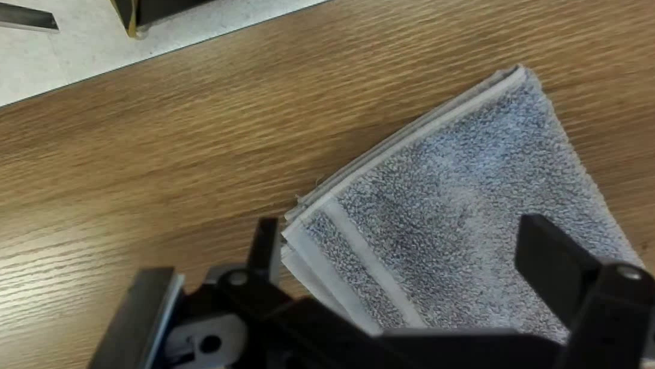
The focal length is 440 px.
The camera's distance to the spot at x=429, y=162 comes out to twenty-seven centimetres.
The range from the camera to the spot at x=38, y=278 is thirty-two centimetres.
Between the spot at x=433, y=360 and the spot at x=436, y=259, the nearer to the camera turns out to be the spot at x=433, y=360.
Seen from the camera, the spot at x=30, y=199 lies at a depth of thirty-one centimetres.
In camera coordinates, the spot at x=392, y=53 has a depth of twenty-seven centimetres.
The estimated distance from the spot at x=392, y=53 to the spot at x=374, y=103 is three centimetres.
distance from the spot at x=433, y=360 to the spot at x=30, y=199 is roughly thirty-two centimetres
